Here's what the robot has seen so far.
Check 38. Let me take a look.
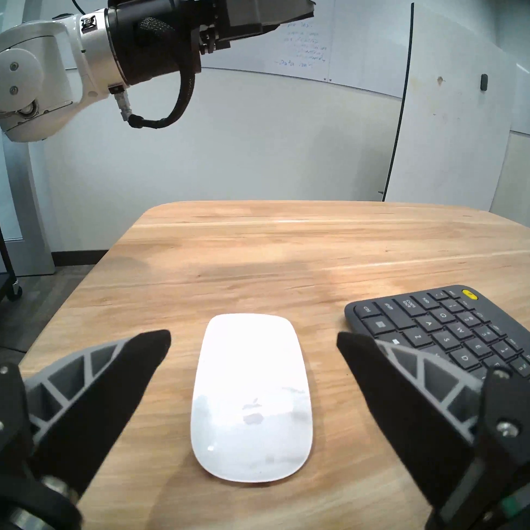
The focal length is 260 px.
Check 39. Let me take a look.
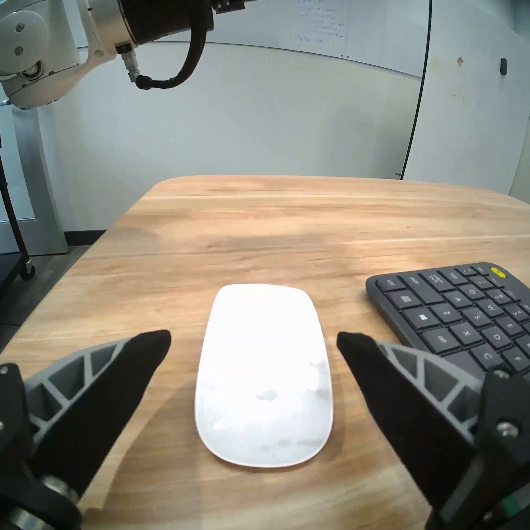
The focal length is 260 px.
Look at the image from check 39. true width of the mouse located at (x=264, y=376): 6 cm
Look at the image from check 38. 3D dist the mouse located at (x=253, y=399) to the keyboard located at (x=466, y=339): 15 cm
